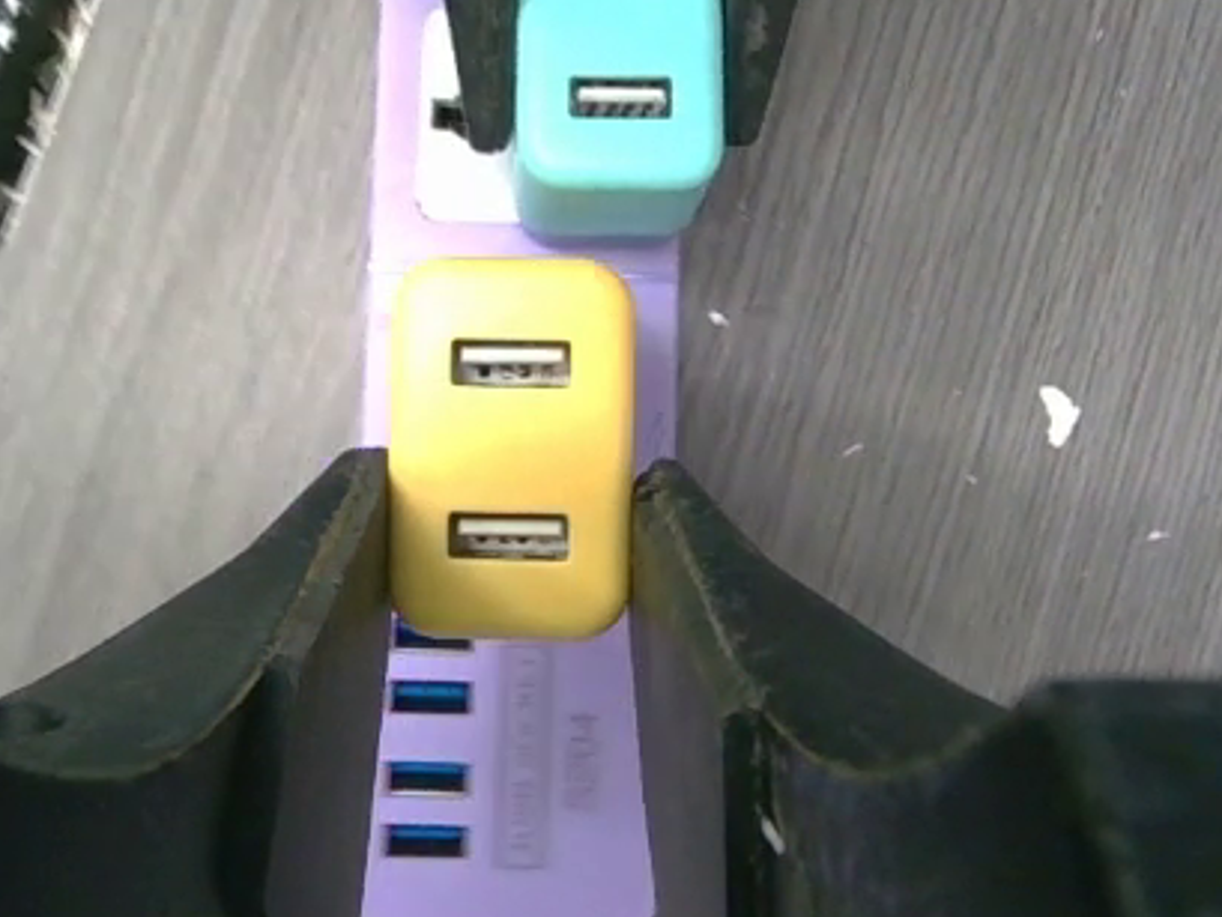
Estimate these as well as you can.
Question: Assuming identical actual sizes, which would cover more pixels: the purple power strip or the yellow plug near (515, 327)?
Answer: the yellow plug

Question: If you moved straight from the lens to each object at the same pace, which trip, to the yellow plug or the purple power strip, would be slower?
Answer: the purple power strip

